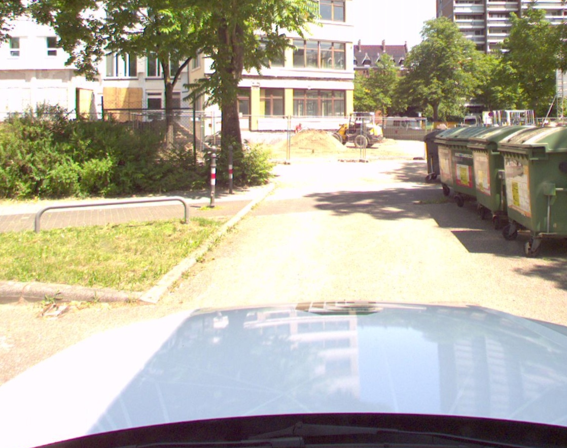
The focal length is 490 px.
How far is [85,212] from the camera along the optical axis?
8897 mm

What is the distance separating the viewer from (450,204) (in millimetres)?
9289

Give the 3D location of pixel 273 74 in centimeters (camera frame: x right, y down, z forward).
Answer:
(-78, -1193, 3904)

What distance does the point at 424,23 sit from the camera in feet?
157

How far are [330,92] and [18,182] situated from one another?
34668 millimetres

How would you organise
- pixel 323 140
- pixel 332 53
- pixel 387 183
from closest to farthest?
pixel 387 183
pixel 323 140
pixel 332 53

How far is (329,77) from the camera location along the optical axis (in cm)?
4092

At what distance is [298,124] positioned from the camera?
35219mm

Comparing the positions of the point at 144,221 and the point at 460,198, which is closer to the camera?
the point at 144,221

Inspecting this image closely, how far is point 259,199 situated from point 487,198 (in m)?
4.68

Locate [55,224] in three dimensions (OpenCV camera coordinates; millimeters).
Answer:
(-3436, -55, 8028)

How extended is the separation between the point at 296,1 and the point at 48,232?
18.2 ft

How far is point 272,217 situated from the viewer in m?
8.21

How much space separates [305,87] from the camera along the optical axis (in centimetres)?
4032

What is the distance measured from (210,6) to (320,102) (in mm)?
32999

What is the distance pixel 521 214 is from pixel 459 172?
311 cm

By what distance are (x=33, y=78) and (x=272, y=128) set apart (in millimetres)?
19839

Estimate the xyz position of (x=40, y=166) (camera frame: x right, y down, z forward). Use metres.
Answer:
(-4.86, -1.20, 10.41)

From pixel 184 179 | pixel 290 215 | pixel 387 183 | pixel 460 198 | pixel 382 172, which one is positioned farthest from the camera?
pixel 382 172

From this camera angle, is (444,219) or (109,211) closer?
(444,219)

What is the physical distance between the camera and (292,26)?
9740mm

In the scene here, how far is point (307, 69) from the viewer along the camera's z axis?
4000 centimetres

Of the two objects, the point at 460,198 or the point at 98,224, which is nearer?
the point at 98,224
